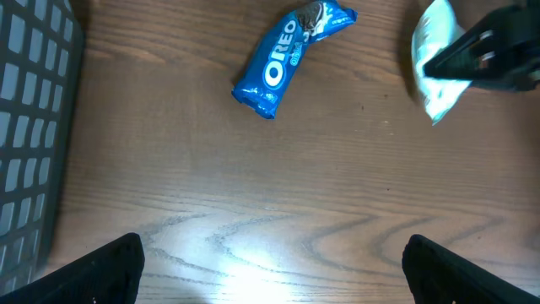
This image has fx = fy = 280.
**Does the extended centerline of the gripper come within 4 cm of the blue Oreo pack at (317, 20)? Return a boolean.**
false

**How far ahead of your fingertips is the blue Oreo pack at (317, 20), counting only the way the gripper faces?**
around 28.1 cm

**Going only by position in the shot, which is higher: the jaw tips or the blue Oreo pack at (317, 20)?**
the blue Oreo pack at (317, 20)

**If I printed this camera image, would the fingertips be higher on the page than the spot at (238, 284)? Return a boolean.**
true

